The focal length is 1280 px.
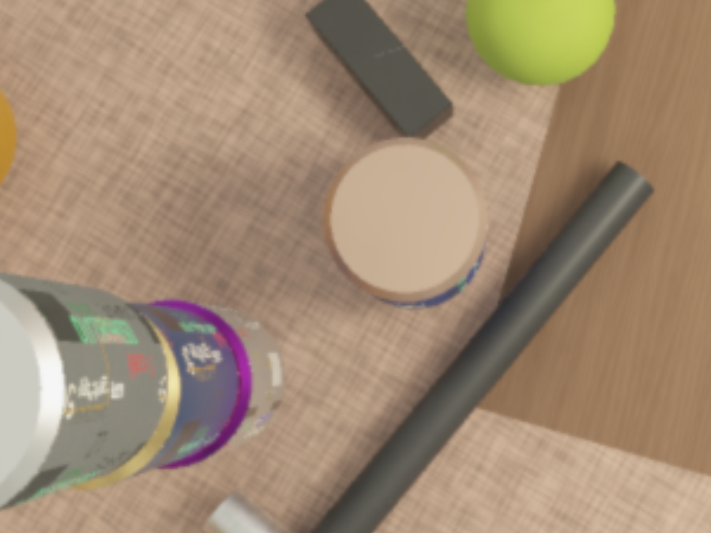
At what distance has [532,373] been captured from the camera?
2.185 feet

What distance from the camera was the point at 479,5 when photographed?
62.4cm

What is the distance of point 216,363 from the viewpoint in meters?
0.525

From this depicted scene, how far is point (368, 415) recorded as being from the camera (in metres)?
0.674

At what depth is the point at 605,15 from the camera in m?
0.619
